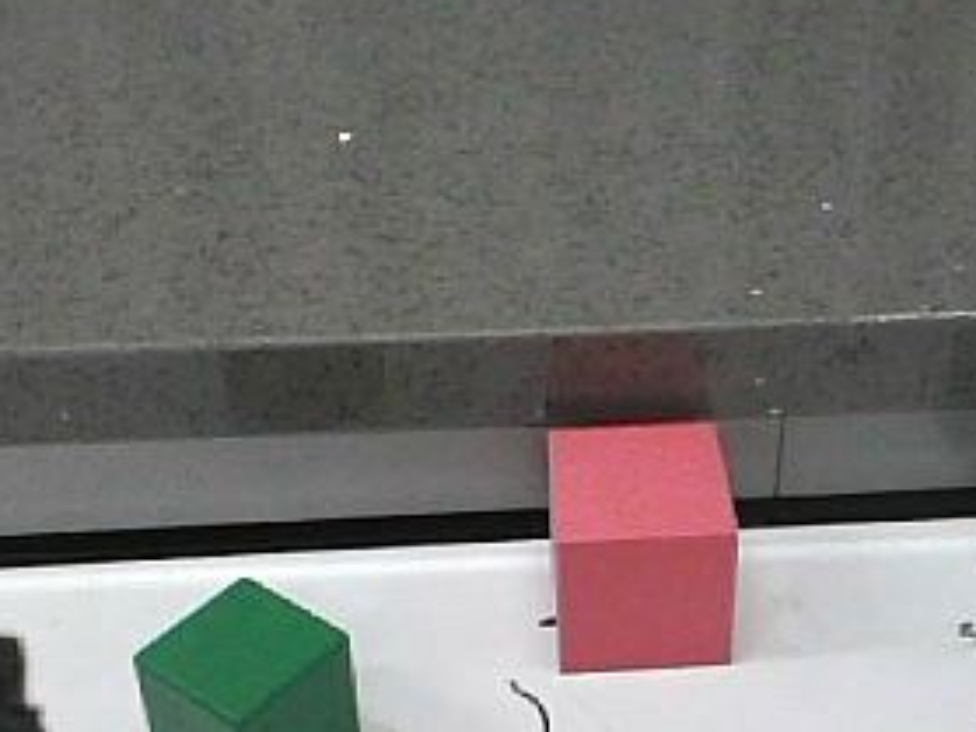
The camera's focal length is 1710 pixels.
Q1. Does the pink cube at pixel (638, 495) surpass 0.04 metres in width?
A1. Yes.

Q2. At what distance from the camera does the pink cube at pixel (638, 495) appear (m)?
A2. ~0.56 metres.

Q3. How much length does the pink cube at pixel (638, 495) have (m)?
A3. ~0.08 metres.

